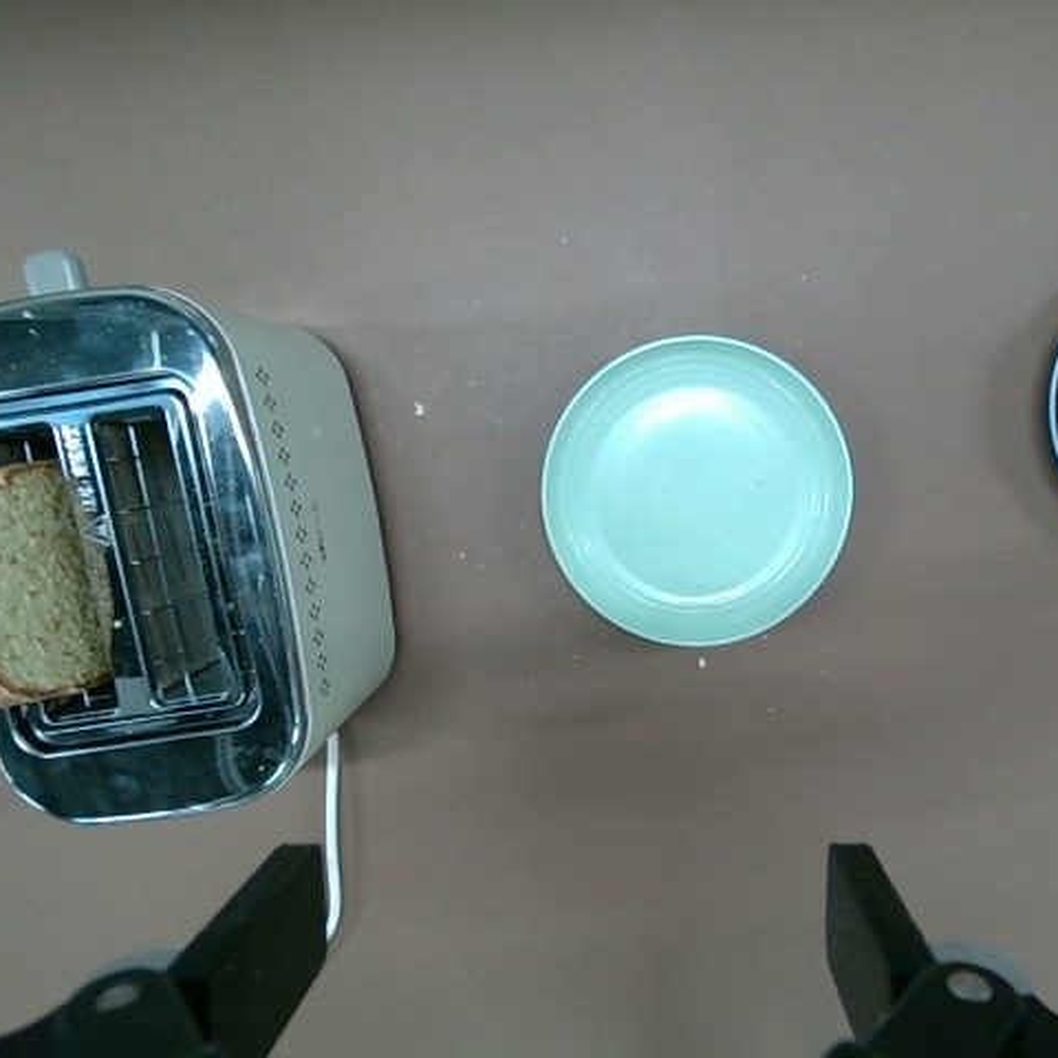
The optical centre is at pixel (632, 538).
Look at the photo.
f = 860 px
**Compute the position of the toaster relative to the camera in cm. Axis convention: x right, y down, z forward.**
(-19.5, -4.8, 38.3)

